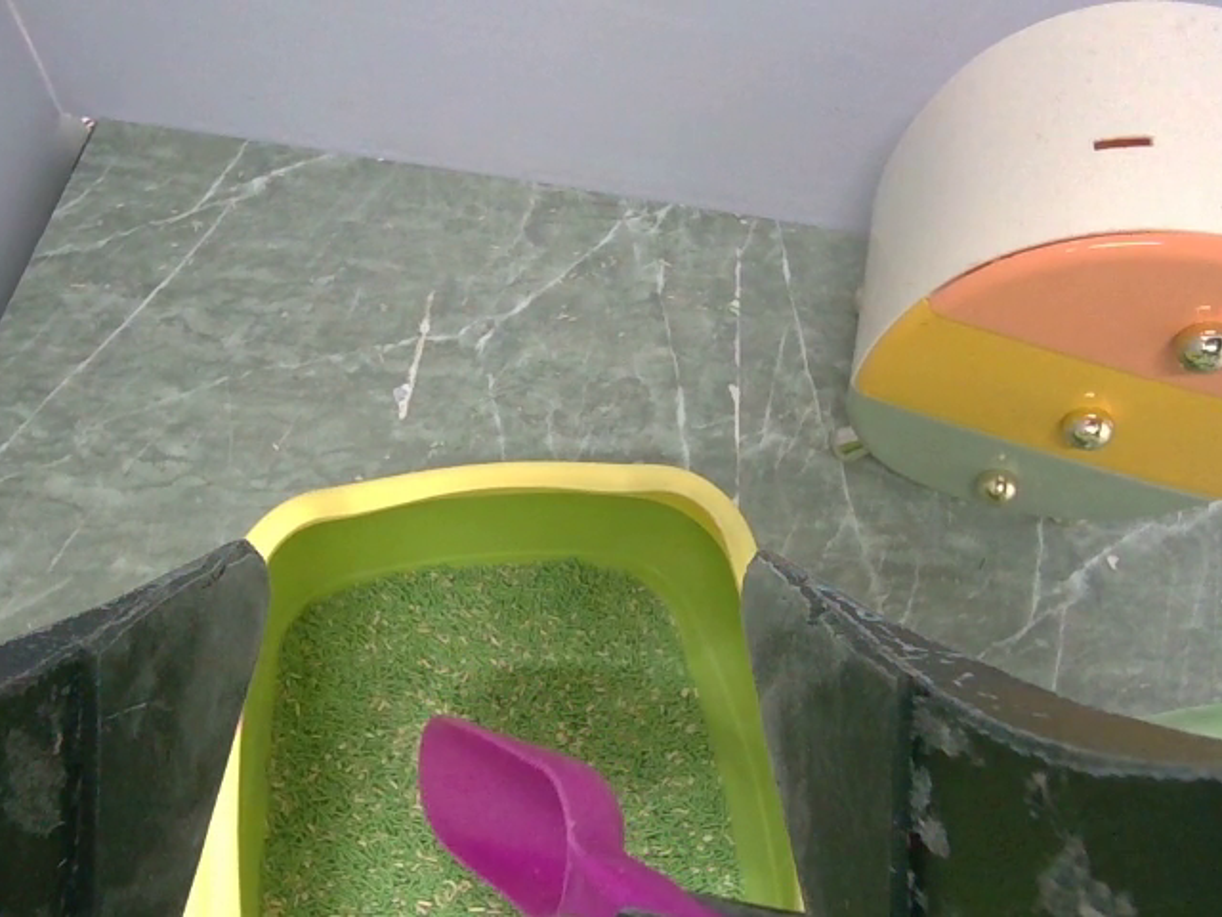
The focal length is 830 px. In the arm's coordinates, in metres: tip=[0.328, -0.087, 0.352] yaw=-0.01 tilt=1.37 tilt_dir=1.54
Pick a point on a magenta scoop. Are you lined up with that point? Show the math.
Magenta scoop: pixel (524, 816)
Going straight down, the gripper lands at: (464, 749)
Offset right in the image ≈ 0.023 m
Offset up in the image ≈ -0.028 m
Image right, in the arm's axes = (cos(yaw), sin(yaw)) = (cos(-0.01), sin(-0.01)) = (1.000, -0.010)
Image up, in the arm's axes = (-sin(yaw), cos(yaw)) = (0.010, 1.000)
Move = offset right × image right + offset up × image up = 0.023 × (1.000, -0.010) + (-0.028) × (0.010, 1.000) = (0.023, -0.028) m
Target = tip + move = (0.328, -0.087) + (0.023, -0.028) = (0.351, -0.115) m
Length of the move = √(0.023² + (-0.028)²) = 0.036 m
Lined up (within 0.02 m)? 0.036 ≥ 0.02, so no
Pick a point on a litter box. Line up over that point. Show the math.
Litter box: pixel (636, 520)
Going straight down, the gripper lands at: (464, 749)
Offset right in the image ≈ 0.083 m
Offset up in the image ≈ 0.120 m
Image right, in the arm's axes = (cos(yaw), sin(yaw)) = (cos(-0.01), sin(-0.01)) = (1.000, -0.010)
Image up, in the arm's axes = (-sin(yaw), cos(yaw)) = (0.010, 1.000)
Move = offset right × image right + offset up × image up = 0.083 × (1.000, -0.010) + 0.120 × (0.010, 1.000) = (0.084, 0.119) m
Target = tip + move = (0.328, -0.087) + (0.084, 0.119) = (0.412, 0.032) m
Length of the move = √(0.084² + 0.119²) = 0.146 m
Lined up to begin with (within 0.02 m)? 0.146 ≥ 0.02, so no
